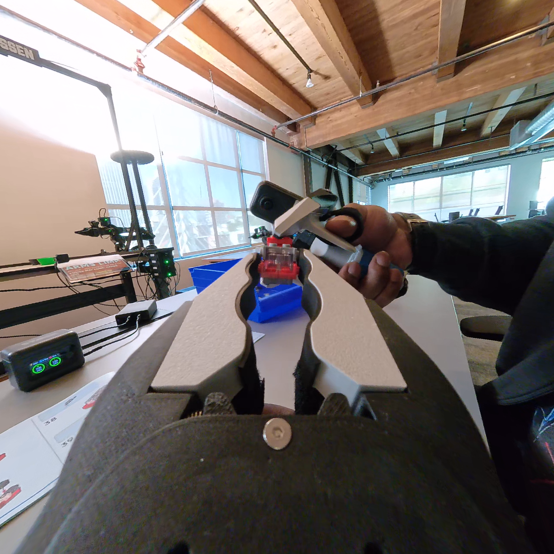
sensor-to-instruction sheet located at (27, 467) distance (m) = 0.2
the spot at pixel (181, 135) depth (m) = 3.2
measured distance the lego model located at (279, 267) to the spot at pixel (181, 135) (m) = 3.8
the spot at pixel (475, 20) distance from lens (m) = 3.0
